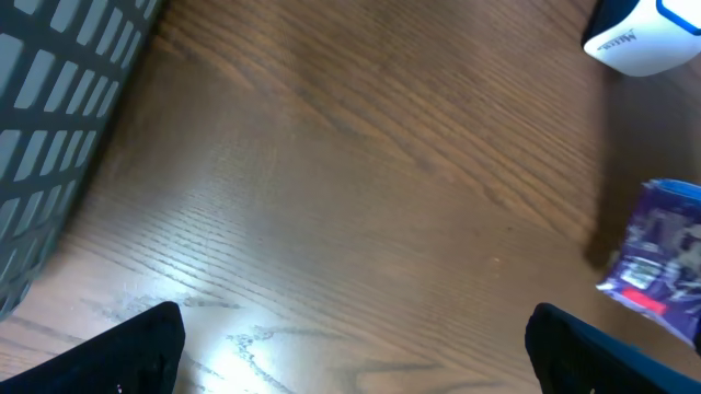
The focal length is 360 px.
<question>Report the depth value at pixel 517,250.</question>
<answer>approx. 0.383 m</answer>
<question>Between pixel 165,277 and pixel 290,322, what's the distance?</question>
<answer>approx. 0.117 m</answer>
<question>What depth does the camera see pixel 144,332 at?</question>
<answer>approx. 0.078 m</answer>
